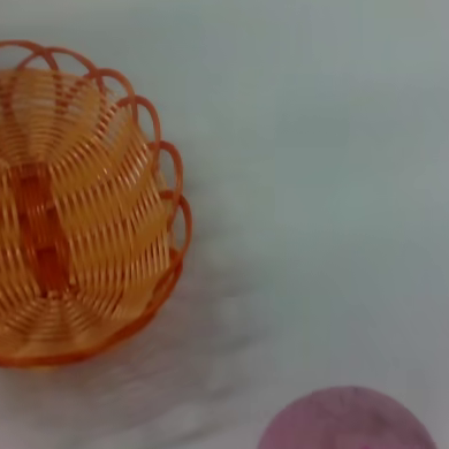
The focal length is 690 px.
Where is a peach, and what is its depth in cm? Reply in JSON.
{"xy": [348, 438], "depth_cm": 23.5}
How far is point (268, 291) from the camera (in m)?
0.32
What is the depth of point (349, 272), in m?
0.33
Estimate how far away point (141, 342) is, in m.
0.30
